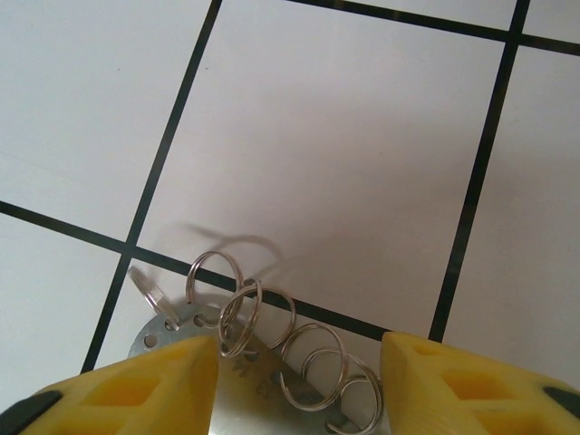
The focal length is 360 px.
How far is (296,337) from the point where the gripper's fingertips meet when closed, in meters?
0.014

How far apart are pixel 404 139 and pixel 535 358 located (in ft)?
0.239

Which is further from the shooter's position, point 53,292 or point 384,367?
point 53,292

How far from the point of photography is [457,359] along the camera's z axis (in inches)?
2.92

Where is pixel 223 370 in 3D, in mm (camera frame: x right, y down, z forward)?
(-20, 45, 108)

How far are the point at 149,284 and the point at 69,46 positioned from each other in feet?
0.310

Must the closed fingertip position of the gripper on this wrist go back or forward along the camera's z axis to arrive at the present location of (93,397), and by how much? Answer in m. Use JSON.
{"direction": "back", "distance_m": 0.029}

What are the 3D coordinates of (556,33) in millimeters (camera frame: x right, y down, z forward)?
(83, -58, 110)

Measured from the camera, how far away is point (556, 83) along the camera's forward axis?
10.8 centimetres

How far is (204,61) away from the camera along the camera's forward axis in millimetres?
124

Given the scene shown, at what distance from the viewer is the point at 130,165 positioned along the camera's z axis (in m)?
0.123

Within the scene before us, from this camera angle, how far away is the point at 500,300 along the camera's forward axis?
10.2cm

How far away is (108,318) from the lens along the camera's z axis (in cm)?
11.6

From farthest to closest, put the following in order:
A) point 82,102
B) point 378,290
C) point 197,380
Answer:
point 82,102 > point 378,290 > point 197,380

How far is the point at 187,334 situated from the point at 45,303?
52mm

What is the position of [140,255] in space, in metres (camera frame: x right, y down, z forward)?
(-0.049, 0.011, 0.118)

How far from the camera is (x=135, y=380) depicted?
0.071m

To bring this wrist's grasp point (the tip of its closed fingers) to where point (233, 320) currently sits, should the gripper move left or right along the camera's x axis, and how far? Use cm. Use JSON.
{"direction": "left", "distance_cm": 1.9}

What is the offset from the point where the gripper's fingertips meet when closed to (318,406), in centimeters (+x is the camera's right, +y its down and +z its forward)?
(0.6, 1.9, 1.0)

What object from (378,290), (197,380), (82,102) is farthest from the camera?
(82,102)

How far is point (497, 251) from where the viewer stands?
104 millimetres

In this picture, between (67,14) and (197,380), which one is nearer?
(197,380)

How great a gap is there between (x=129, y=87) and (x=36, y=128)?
38 mm

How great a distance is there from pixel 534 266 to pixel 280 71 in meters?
0.099

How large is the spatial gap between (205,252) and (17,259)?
0.068 meters

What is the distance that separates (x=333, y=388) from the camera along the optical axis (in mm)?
104
